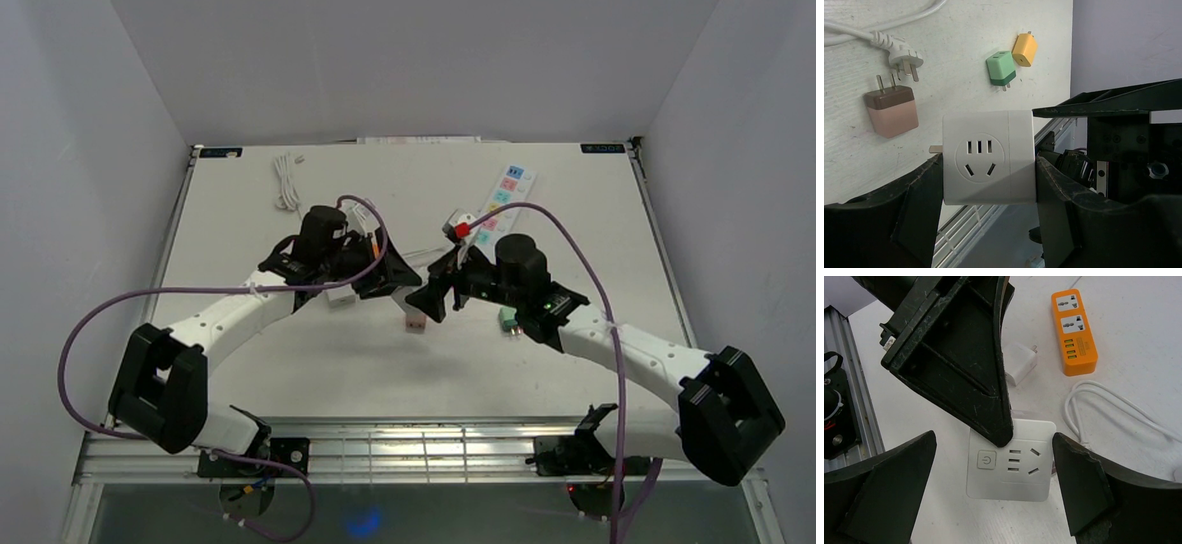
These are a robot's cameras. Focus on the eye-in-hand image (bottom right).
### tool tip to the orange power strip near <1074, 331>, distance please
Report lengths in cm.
27.3 cm away.

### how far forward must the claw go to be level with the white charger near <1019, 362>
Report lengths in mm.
I'd say 198 mm.

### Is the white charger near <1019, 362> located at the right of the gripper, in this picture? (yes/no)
Yes

